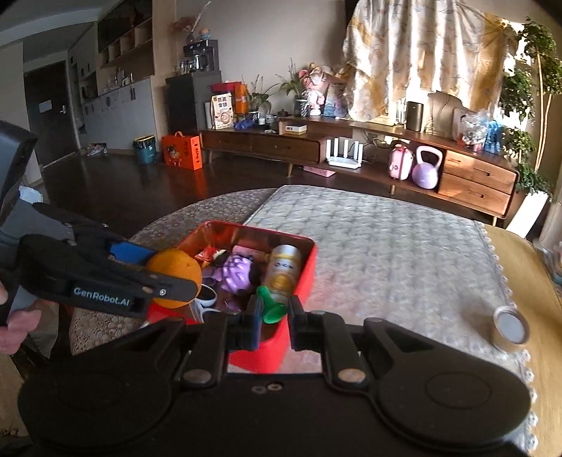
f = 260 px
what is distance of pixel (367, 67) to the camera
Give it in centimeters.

136.3

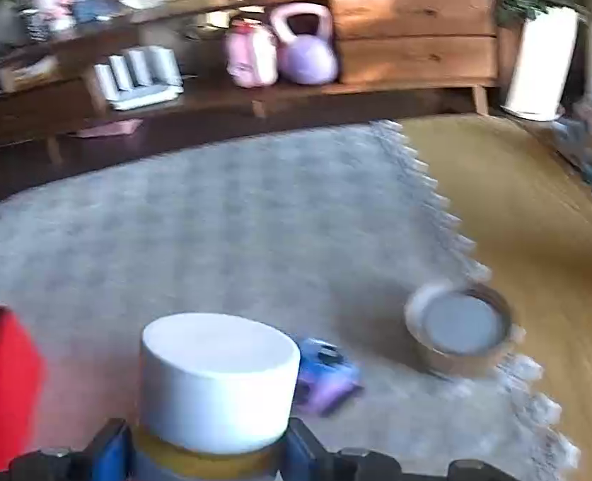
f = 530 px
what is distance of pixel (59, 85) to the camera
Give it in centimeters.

162.7

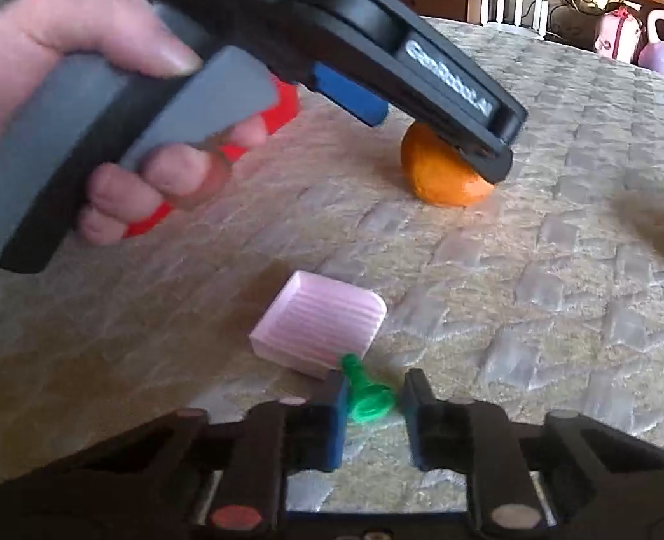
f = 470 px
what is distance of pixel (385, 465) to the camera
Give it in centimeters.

14.6

